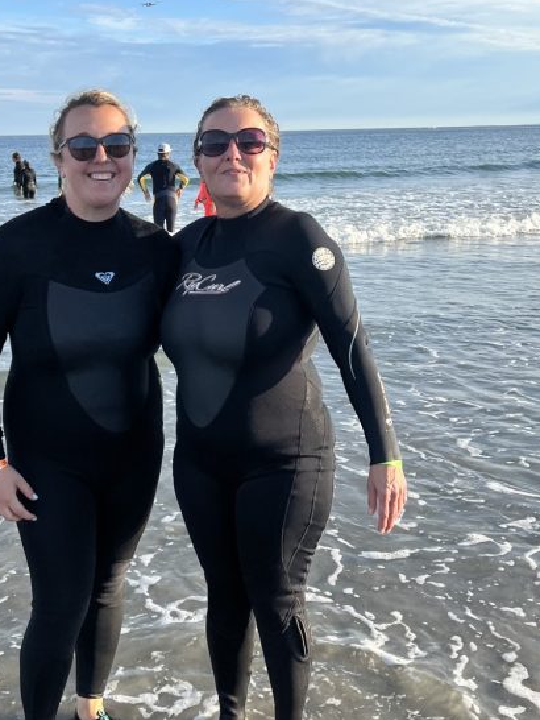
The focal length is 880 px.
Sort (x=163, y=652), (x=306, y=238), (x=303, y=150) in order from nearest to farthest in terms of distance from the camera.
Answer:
(x=306, y=238) < (x=163, y=652) < (x=303, y=150)

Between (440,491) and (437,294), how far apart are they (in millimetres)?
7607

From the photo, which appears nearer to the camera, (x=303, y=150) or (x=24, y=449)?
(x=24, y=449)

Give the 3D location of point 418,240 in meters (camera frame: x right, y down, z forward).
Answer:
(3.29, -2.64, 20.44)

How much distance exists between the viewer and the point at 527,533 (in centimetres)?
504

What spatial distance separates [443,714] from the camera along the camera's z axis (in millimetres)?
3423

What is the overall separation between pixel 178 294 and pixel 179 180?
552 inches

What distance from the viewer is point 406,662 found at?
3779 mm

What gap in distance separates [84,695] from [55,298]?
154cm

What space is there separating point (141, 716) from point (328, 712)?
0.74 meters

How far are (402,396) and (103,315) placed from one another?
5328 mm

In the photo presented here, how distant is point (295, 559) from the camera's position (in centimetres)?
290

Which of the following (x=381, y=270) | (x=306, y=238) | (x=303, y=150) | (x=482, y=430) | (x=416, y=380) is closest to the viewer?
(x=306, y=238)

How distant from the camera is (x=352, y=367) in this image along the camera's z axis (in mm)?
2860

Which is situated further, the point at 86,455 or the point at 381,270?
the point at 381,270

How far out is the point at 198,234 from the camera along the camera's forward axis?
3019 millimetres

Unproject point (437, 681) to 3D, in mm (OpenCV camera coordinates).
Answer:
(695, 1328, 3635)

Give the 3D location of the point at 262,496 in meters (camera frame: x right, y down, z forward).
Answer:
(-0.02, 0.44, 2.81)

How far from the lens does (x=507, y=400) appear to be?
771cm

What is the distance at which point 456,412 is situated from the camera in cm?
738

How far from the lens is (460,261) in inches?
654

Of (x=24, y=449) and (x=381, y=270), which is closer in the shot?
(x=24, y=449)

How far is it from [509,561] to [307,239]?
2.64 metres
